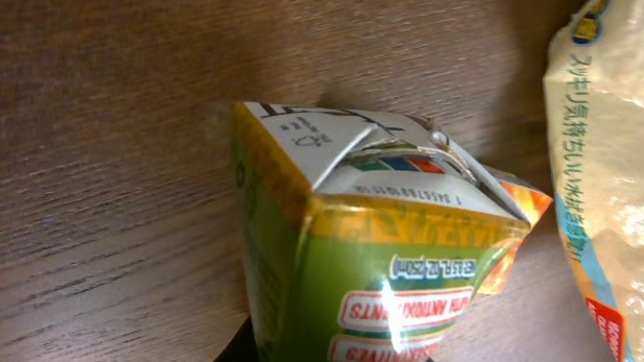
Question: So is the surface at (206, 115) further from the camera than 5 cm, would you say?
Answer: Yes

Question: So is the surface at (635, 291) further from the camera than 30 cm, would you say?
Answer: No

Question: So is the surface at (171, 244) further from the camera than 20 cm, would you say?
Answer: No

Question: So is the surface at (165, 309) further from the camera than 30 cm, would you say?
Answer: No

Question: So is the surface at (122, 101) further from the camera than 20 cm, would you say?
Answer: No

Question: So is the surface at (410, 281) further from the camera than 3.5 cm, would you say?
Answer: Yes

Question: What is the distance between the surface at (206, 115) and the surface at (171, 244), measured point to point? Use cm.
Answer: About 5.1 cm

